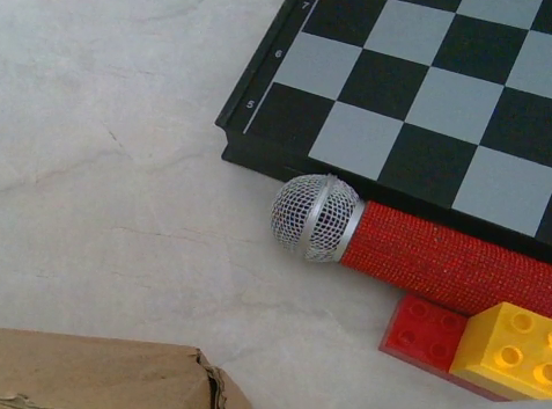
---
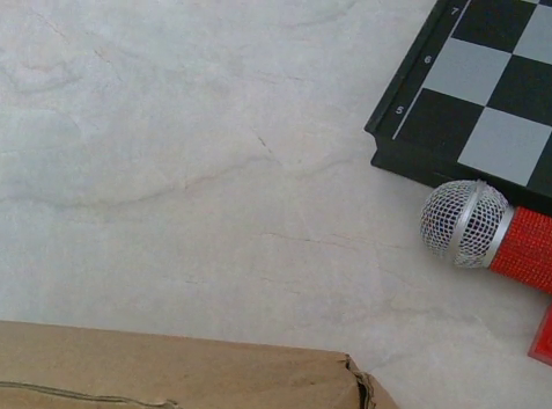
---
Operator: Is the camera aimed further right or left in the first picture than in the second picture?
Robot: right
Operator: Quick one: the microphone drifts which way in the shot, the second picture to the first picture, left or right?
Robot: left
